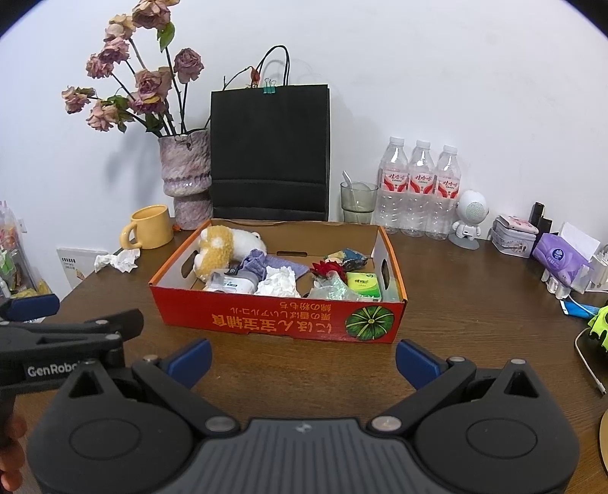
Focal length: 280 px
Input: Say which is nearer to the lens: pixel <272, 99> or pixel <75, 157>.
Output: Pixel <272, 99>.
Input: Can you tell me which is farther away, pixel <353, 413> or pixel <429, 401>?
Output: Pixel <353, 413>.
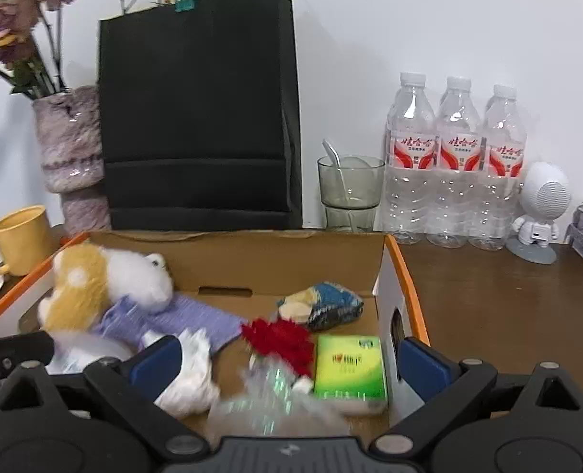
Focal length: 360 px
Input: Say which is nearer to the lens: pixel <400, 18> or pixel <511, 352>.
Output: Pixel <511, 352>.
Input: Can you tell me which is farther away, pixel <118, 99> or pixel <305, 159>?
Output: Pixel <305, 159>.
